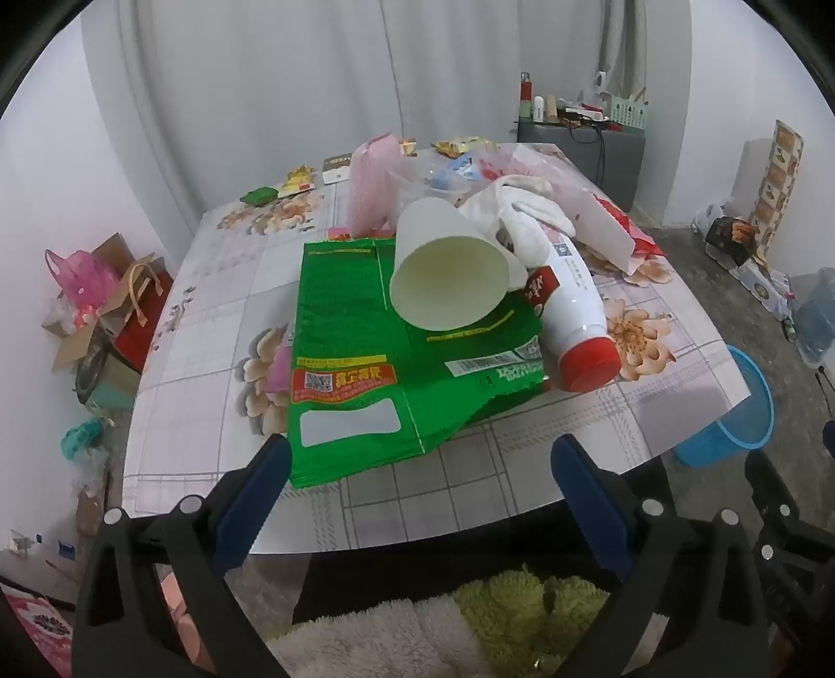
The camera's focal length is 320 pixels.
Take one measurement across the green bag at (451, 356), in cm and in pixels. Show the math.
Actual span: about 14.4 cm
Opposite edges: (292, 365), (539, 352)
Span in the image = sqrt((539 - 292)^2 + (365 - 352)^2) = 247 px
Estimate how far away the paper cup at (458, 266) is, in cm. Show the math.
Actual span: about 6.8 cm
Opposite edges: (395, 259), (509, 273)
Span in the image = sqrt((509 - 395)^2 + (273 - 259)^2) = 115 px
Depth = focal length * actual span / span in the image = 320 * 6.8 / 115 = 18.9 cm
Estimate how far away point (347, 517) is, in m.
0.177
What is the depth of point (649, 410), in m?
0.188
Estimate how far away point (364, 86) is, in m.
0.779
